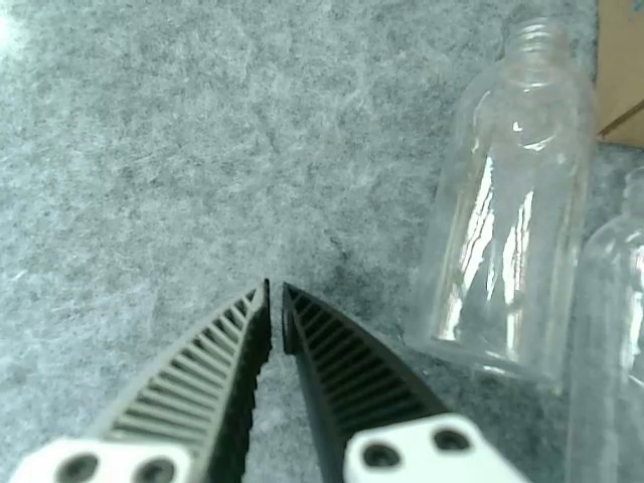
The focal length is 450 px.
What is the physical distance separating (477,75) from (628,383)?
0.110 m

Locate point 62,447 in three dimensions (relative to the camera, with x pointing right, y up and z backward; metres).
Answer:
(-0.043, -0.033, -0.075)

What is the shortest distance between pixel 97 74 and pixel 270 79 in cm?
6.1

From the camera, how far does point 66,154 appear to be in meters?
0.156

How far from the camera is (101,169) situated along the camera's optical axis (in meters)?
0.154

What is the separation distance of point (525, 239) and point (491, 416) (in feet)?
0.182

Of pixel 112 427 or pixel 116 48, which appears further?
pixel 116 48

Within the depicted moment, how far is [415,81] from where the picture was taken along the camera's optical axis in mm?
160

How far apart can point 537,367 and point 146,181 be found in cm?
13.8

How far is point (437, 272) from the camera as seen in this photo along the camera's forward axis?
14.4 cm

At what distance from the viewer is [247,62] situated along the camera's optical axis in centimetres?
16.2

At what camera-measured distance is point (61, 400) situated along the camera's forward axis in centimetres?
14.0

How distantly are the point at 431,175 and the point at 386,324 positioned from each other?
5.2 cm

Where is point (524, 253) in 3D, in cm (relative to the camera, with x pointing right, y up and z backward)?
(6.4, -0.2, -14.3)

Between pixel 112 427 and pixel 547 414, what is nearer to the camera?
pixel 112 427

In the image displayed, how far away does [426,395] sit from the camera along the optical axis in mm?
89

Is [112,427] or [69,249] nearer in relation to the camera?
[112,427]

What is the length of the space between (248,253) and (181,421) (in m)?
0.070

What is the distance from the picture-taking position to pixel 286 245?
0.484ft

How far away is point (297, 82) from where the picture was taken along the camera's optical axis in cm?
16.0

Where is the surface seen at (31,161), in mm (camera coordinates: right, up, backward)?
(-99, 29, -155)
